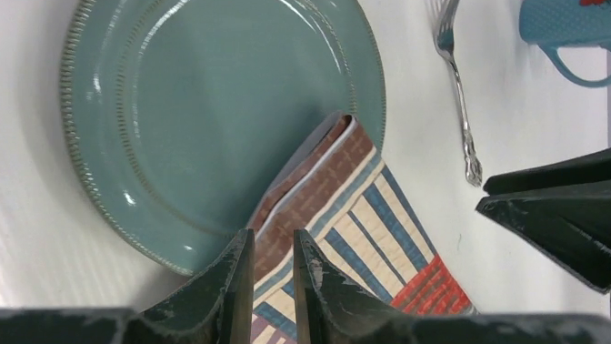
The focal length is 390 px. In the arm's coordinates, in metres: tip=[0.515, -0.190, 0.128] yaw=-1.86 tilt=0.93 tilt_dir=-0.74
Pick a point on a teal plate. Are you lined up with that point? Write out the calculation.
Teal plate: pixel (219, 53)
Where the gripper would land if lowered vertically: (187, 203)
Error right in the image ~ 0.022 m
Error up in the image ~ 0.093 m
Image right, in the arm's axes = (cos(yaw), sin(yaw)) = (cos(-1.86), sin(-1.86)) = (-0.285, -0.958)
Image up, in the arm's axes = (-sin(yaw), cos(yaw)) = (0.958, -0.285)
Move = error right * image right + error up * image up = 0.022 * (-0.285, -0.958) + 0.093 * (0.958, -0.285) = (0.083, -0.048) m
New position = tip + move = (0.515, -0.190) + (0.083, -0.048) = (0.598, -0.238) m
Length of the move = sqrt(0.083**2 + (-0.048)**2) = 0.096 m
Lined up (within 0.02 m)? 0.096 >= 0.02, so no
